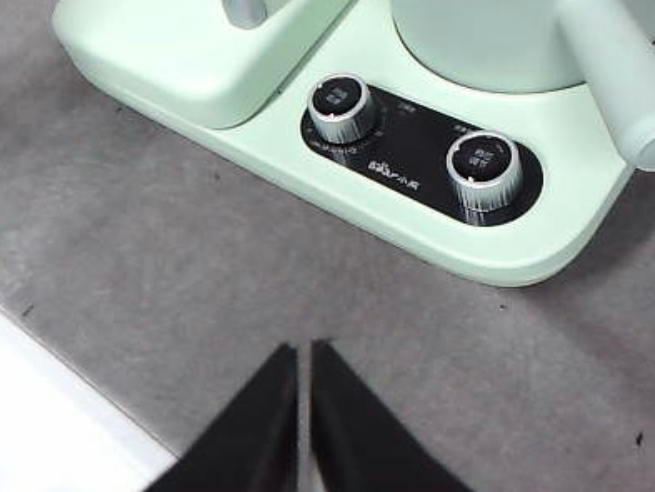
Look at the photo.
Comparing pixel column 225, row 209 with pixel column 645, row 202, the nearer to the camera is pixel column 645, row 202.
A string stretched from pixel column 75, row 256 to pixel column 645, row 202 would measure 34 centimetres.
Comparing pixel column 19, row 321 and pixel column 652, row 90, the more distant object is pixel column 19, row 321.
